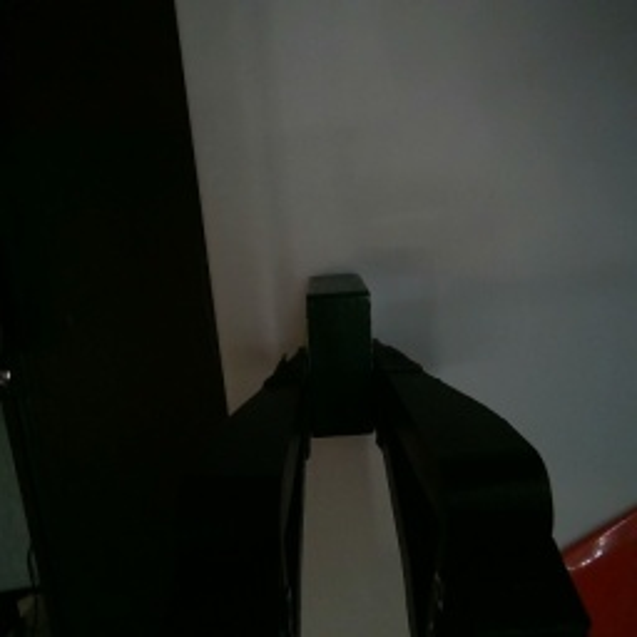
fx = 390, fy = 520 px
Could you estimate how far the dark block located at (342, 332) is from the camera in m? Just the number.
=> 0.121
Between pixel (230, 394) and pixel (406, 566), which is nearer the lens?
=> pixel (406, 566)
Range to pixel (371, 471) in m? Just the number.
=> 0.164
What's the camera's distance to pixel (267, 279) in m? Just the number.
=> 0.155
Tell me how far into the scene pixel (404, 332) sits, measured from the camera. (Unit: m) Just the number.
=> 0.153
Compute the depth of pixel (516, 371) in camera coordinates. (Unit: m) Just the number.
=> 0.153
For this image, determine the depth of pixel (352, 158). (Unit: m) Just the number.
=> 0.145
